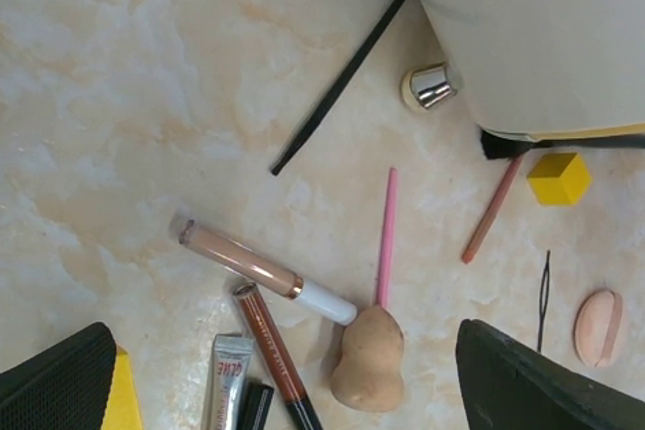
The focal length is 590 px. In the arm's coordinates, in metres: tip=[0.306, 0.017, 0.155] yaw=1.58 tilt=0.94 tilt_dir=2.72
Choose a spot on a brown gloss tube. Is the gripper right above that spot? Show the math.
Brown gloss tube: pixel (277, 358)
Going straight down, the gripper lands at: (132, 289)
Offset right in the picture ≈ 0.071 m
Offset up in the picture ≈ -0.037 m
Picture right, in the arm's axes = (cos(yaw), sin(yaw)) = (cos(1.58), sin(1.58)) = (-0.009, 1.000)
Picture up, in the arm's axes = (-sin(yaw), cos(yaw)) = (-1.000, -0.009)
Move = offset right × picture right + offset up × picture up = 0.071 × (-0.009, 1.000) + (-0.037) × (-1.000, -0.009) = (0.036, 0.071) m
New position = tip + move = (0.306, 0.017) + (0.036, 0.071) = (0.342, 0.088) m
Length of the move = √(0.036² + 0.071²) = 0.080 m
Lined up (within 0.02 m)? 0.080 ≥ 0.02, so no
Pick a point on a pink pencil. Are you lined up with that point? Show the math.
Pink pencil: pixel (389, 197)
Going straight down, the gripper lands at: (132, 289)
Offset right in the picture ≈ 0.146 m
Offset up in the picture ≈ 0.047 m
Picture right, in the arm's axes = (cos(yaw), sin(yaw)) = (cos(1.58), sin(1.58)) = (-0.009, 1.000)
Picture up, in the arm's axes = (-sin(yaw), cos(yaw)) = (-1.000, -0.009)
Move = offset right × picture right + offset up × picture up = 0.146 × (-0.009, 1.000) + 0.047 × (-1.000, -0.009) = (-0.048, 0.146) m
New position = tip + move = (0.306, 0.017) + (-0.048, 0.146) = (0.258, 0.163) m
Length of the move = √((-0.048)² + 0.146²) = 0.154 m
Lined up (within 0.02 m)? 0.154 ≥ 0.02, so no
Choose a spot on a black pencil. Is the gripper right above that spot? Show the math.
Black pencil: pixel (333, 93)
Going straight down, the gripper lands at: (132, 289)
Offset right in the picture ≈ 0.105 m
Offset up in the picture ≈ 0.099 m
Picture right, in the arm's axes = (cos(yaw), sin(yaw)) = (cos(1.58), sin(1.58)) = (-0.009, 1.000)
Picture up, in the arm's axes = (-sin(yaw), cos(yaw)) = (-1.000, -0.009)
Move = offset right × picture right + offset up × picture up = 0.105 × (-0.009, 1.000) + 0.099 × (-1.000, -0.009) = (-0.100, 0.104) m
New position = tip + move = (0.306, 0.017) + (-0.100, 0.104) = (0.206, 0.121) m
Length of the move = √((-0.100)² + 0.104²) = 0.144 m
Lined up (within 0.02 m)? 0.144 ≥ 0.02, so no
